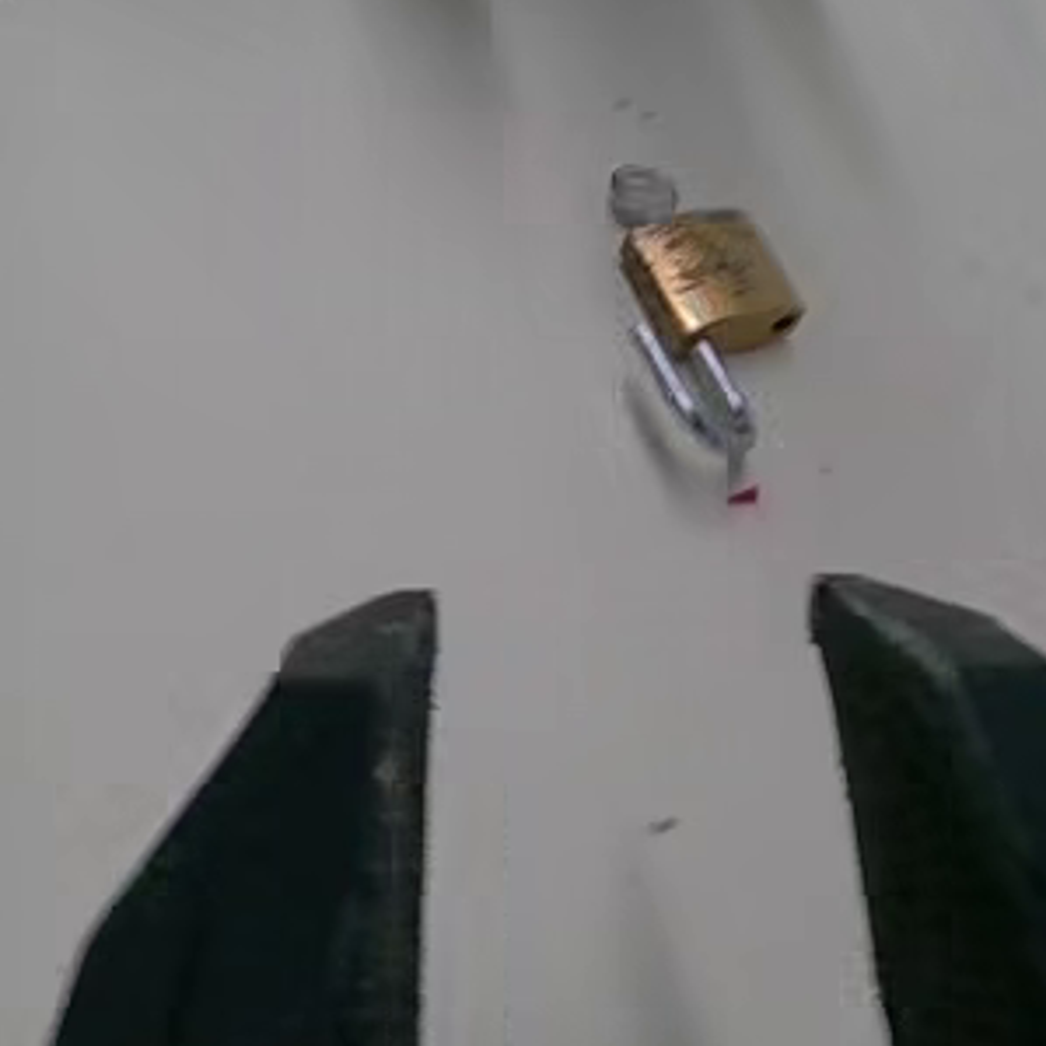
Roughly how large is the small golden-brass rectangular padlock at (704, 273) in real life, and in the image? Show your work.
Actual size: about 2.5 cm
Opposite edges: (675, 214), (744, 352)
Apparent size = sqrt((744 - 675)^2 + (352 - 214)^2) = 154 px
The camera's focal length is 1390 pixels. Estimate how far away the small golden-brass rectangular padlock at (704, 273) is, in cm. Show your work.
Depth = focal length * actual size / apparent size = 1390 * 2.5 / 154 = 22.6 cm
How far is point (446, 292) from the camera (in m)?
0.223
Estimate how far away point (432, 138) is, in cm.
24.0
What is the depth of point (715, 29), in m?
0.264
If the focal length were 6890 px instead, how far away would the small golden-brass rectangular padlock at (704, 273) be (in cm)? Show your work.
Depth = focal length * actual size / apparent size = 6890 * 2.5 / 154 = 111.9 cm
